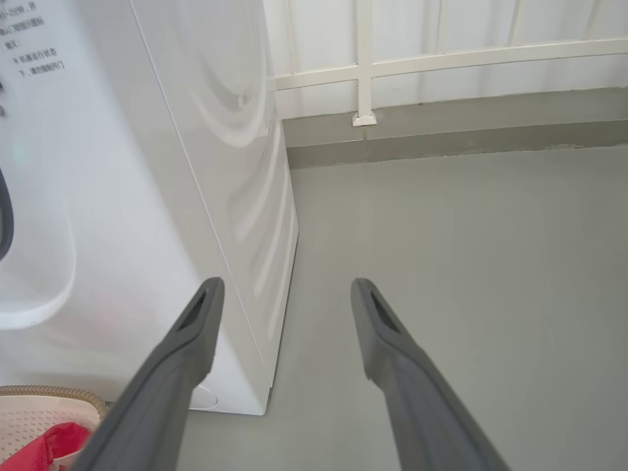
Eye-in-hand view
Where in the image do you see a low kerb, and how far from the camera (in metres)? column 480, row 123, 0.939 m
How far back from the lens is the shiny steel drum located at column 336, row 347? There isn't a shiny steel drum in this view.
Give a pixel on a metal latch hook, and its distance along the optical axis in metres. I don't see a metal latch hook.
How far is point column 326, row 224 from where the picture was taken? 0.777 m
